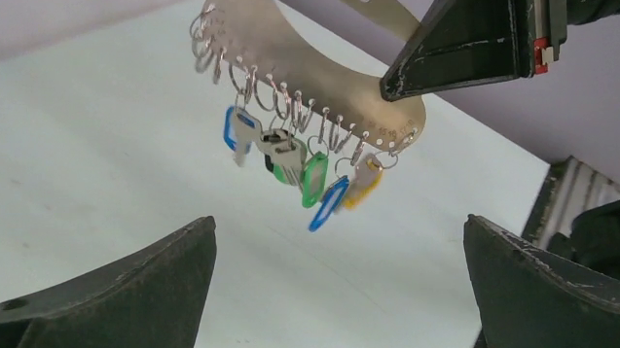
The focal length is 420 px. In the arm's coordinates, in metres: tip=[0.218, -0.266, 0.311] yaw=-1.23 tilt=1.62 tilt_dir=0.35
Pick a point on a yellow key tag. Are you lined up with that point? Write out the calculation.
Yellow key tag: pixel (368, 168)
Going straight down, the gripper lands: below the picture
Error right in the picture ~ 0.035 m
Error up in the picture ~ 0.104 m
Picture right, in the arm's axes = (cos(yaw), sin(yaw)) = (cos(-1.23), sin(-1.23)) = (0.334, -0.942)
Picture up, in the arm's axes = (-sin(yaw), cos(yaw)) = (0.942, 0.334)
Move = error right * picture right + error up * picture up = 0.035 * (0.334, -0.942) + 0.104 * (0.942, 0.334) = (0.110, 0.002) m
New position = tip + move = (0.218, -0.266) + (0.110, 0.002) = (0.328, -0.264) m
Distance to move = sqrt(0.110**2 + 0.002**2) = 0.110 m
Lined up (within 0.02 m)? 0.110 >= 0.02, so no
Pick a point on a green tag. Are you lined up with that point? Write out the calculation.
Green tag: pixel (314, 176)
Going straight down, the gripper lands: below the picture
Error right in the picture ~ 0.002 m
Error up in the picture ~ 0.097 m
Picture right, in the arm's axes = (cos(yaw), sin(yaw)) = (cos(-1.23), sin(-1.23)) = (0.334, -0.942)
Picture up, in the arm's axes = (-sin(yaw), cos(yaw)) = (0.942, 0.334)
Move = error right * picture right + error up * picture up = 0.002 * (0.334, -0.942) + 0.097 * (0.942, 0.334) = (0.092, 0.031) m
New position = tip + move = (0.218, -0.266) + (0.092, 0.031) = (0.310, -0.235) m
Distance to move = sqrt(0.092**2 + 0.031**2) = 0.097 m
Lined up (within 0.02 m)? 0.097 >= 0.02, so no
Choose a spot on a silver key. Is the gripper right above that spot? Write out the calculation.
Silver key: pixel (245, 122)
Going straight down, the gripper lands: below the picture
Error right in the picture ~ -0.048 m
Error up in the picture ~ 0.119 m
Picture right, in the arm's axes = (cos(yaw), sin(yaw)) = (cos(-1.23), sin(-1.23)) = (0.334, -0.942)
Picture up, in the arm's axes = (-sin(yaw), cos(yaw)) = (0.942, 0.334)
Move = error right * picture right + error up * picture up = -0.048 * (0.334, -0.942) + 0.119 * (0.942, 0.334) = (0.096, 0.085) m
New position = tip + move = (0.218, -0.266) + (0.096, 0.085) = (0.314, -0.181) m
Distance to move = sqrt(0.096**2 + 0.085**2) = 0.128 m
Lined up (within 0.02 m)? 0.128 >= 0.02, so no
